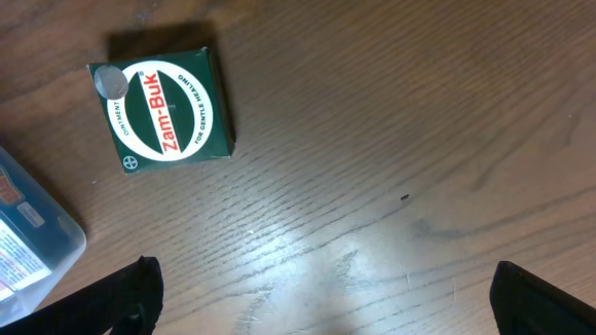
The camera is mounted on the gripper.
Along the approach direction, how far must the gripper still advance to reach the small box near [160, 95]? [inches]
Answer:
4.1 inches ahead.
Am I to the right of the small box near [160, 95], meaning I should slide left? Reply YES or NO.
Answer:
YES
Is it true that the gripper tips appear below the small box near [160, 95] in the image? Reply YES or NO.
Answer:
YES.
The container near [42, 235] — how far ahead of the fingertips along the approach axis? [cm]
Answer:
It's 9.2 centimeters.
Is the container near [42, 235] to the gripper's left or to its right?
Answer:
Left, that's it.
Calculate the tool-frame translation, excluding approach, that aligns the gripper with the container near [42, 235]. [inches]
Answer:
The alignment correction needed for the container near [42, 235] in the tool frame is 6.8 inches to the left and 2.1 inches down.
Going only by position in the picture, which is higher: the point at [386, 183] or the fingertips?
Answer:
The point at [386, 183] is higher in the picture.
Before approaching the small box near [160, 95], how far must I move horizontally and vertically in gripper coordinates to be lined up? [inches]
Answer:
Shift 3.5 inches to the left and 1.2 inches up.
